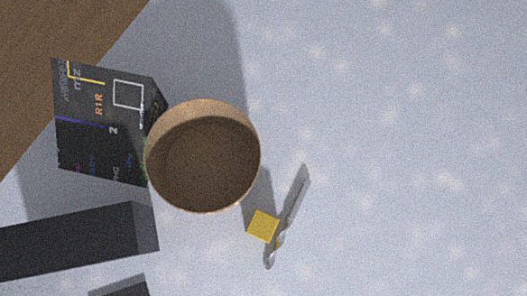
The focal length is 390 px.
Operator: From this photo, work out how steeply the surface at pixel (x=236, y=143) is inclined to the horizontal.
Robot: approximately 0 deg
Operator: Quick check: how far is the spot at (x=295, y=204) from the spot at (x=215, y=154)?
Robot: approximately 106 mm
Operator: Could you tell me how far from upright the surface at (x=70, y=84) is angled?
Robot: approximately 52 deg
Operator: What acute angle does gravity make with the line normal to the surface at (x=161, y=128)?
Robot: approximately 87 deg
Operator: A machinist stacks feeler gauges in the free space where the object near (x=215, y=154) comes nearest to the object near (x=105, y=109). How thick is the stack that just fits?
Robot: approximately 9 mm
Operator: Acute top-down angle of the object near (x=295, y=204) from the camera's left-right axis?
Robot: approximately 65 deg
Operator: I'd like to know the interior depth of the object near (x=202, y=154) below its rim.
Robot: approximately 69 mm
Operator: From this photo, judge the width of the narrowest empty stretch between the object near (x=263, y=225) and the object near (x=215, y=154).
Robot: approximately 17 mm
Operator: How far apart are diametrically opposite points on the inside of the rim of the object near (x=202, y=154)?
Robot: approximately 112 mm
